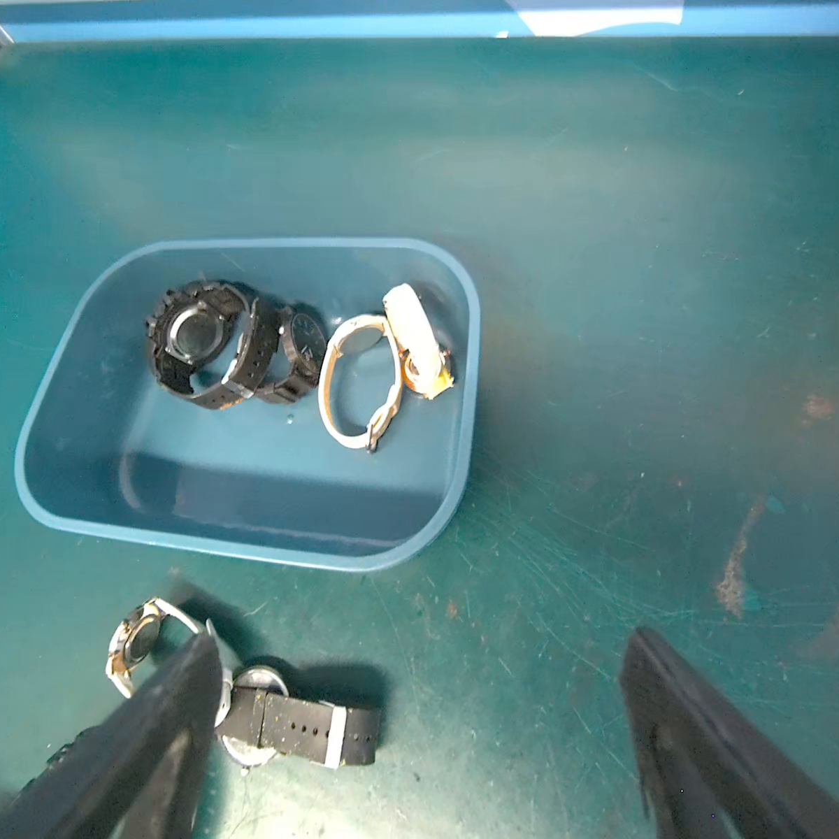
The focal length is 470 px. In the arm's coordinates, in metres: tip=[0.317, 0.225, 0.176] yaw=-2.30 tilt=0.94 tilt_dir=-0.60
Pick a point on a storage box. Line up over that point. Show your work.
Storage box: at (261, 500)
Going straight down, the gripper lands at: (463, 665)
Offset right in the image ~ -0.119 m
Offset up in the image ~ 0.082 m
Image right, in the arm's axes = (cos(yaw), sin(yaw)) = (cos(-2.30), sin(-2.30)) = (-0.666, -0.746)
Image up, in the arm's axes = (-sin(yaw), cos(yaw)) = (0.746, -0.666)
Move = offset right * image right + offset up * image up = -0.119 * (-0.666, -0.746) + 0.082 * (0.746, -0.666) = (0.140, 0.034) m
Goal = tip + move = (0.317, 0.225) + (0.140, 0.034) = (0.457, 0.259) m
Length of the move = sqrt(0.140**2 + 0.034**2) = 0.144 m
Lined up before moving (within 0.02 m)? 0.144 >= 0.02, so no
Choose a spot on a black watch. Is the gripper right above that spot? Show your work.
Black watch: at (194, 338)
Going straight down, the gripper lands at: (463, 665)
Offset right in the image ~ -0.163 m
Offset up in the image ~ 0.175 m
Image right, in the arm's axes = (cos(yaw), sin(yaw)) = (cos(-2.30), sin(-2.30)) = (-0.666, -0.746)
Image up, in the arm's axes = (-sin(yaw), cos(yaw)) = (0.746, -0.666)
Move = offset right * image right + offset up * image up = -0.163 * (-0.666, -0.746) + 0.175 * (0.746, -0.666) = (0.239, 0.005) m
Goal = tip + move = (0.317, 0.225) + (0.239, 0.005) = (0.556, 0.230) m
Length of the move = sqrt(0.239**2 + 0.005**2) = 0.239 m
Lined up (within 0.02 m)? 0.239 >= 0.02, so no
